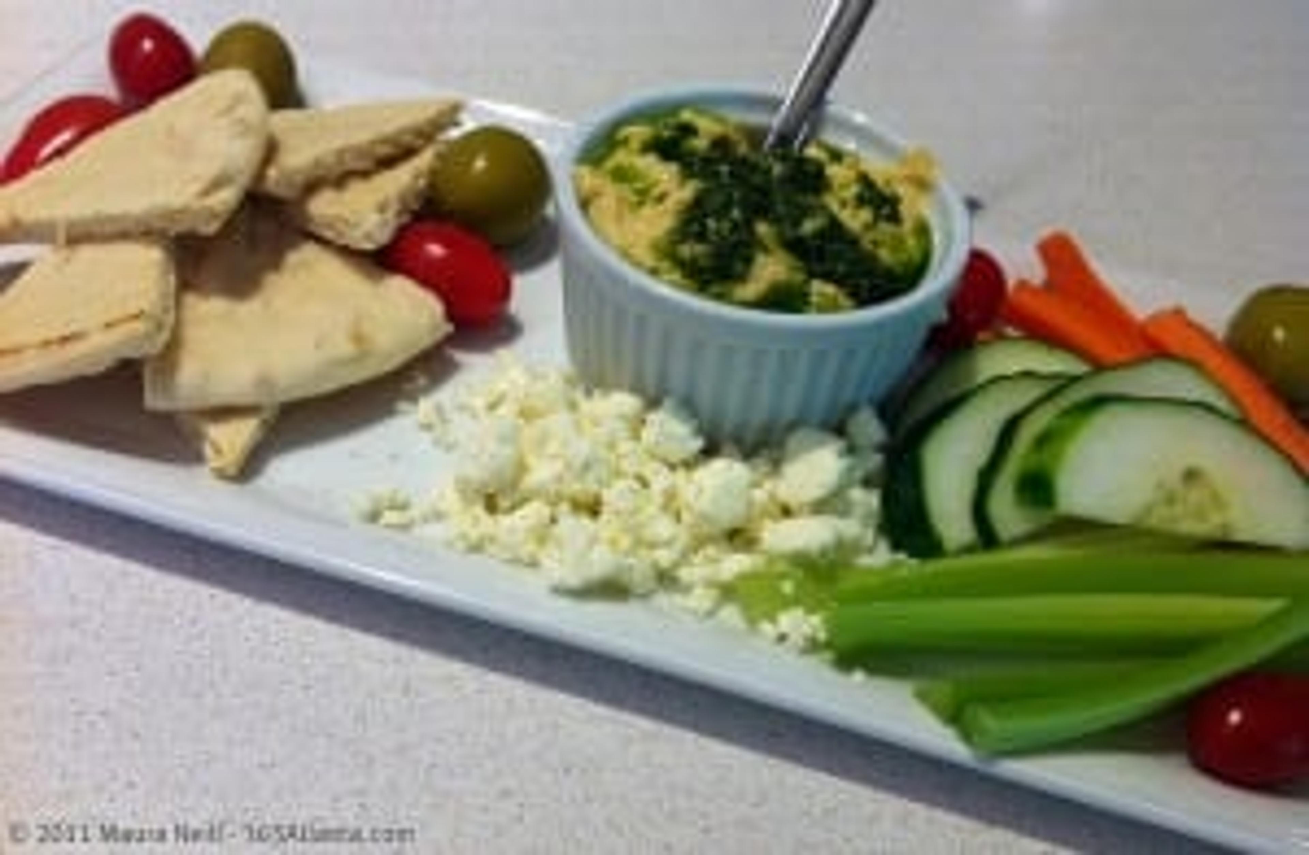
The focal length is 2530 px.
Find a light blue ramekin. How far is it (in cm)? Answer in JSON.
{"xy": [728, 338], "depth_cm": 50.2}
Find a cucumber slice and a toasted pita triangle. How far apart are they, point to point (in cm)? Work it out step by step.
Cucumber slice: at (1031, 423), depth ≈ 50.5 cm
Toasted pita triangle: at (283, 318), depth ≈ 51.2 cm
Gap across the image ≈ 15.2 cm
Depth gap = 51.2 − 50.5 = 0.7 cm
Distance = √(gap across the image² + depth gap²) = √(15.2² + 0.7²) = 15.2 cm
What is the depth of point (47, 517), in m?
0.494
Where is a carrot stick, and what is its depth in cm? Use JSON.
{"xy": [1067, 325], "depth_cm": 56.3}
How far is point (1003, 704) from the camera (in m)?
0.465
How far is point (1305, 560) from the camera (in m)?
0.483
